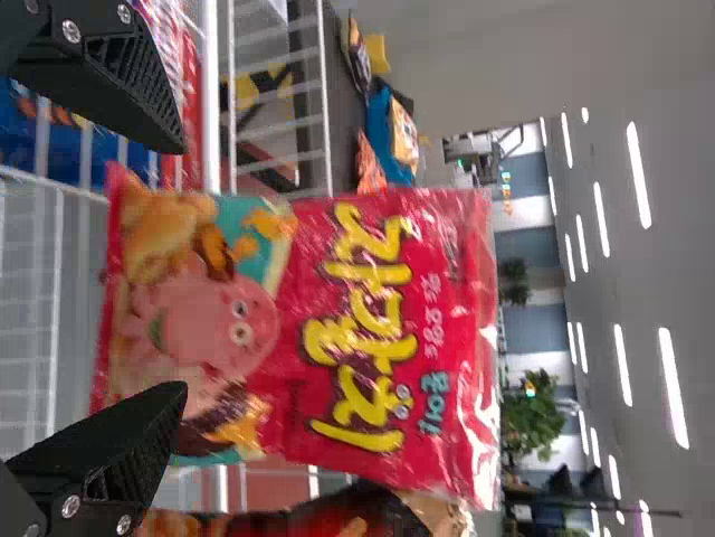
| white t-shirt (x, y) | Not in view |
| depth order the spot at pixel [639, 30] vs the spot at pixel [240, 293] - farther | The spot at pixel [639, 30] |
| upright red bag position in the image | [302, 336] |
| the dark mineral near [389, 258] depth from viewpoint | Not in view |
